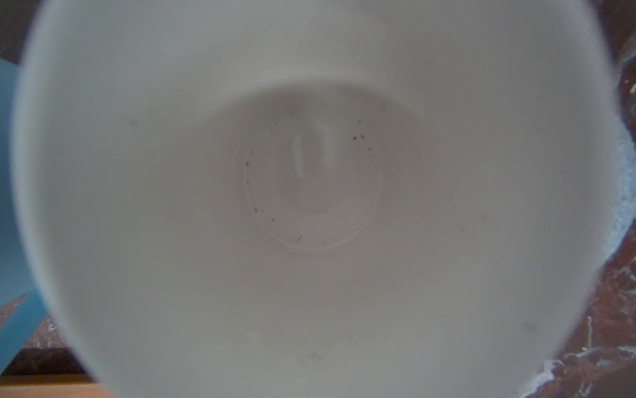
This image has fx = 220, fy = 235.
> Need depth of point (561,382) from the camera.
14.2 cm
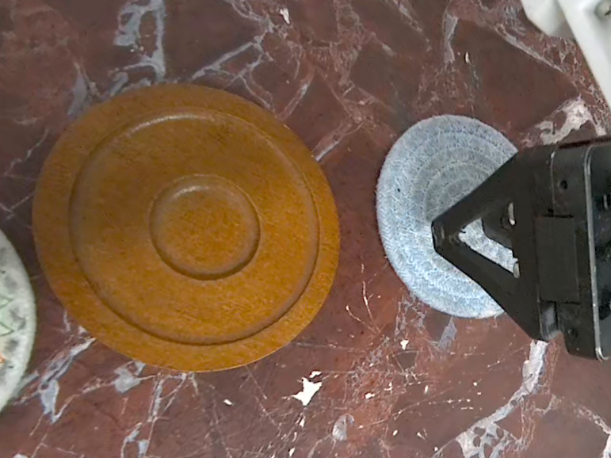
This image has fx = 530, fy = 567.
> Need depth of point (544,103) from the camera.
31.9 cm
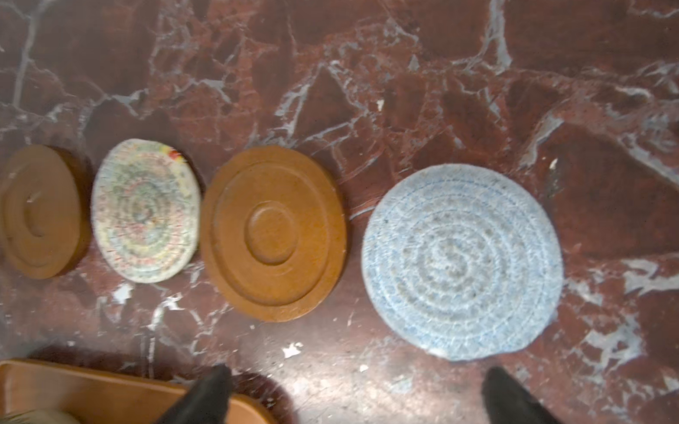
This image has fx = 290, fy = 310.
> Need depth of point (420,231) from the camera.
17.0 cm
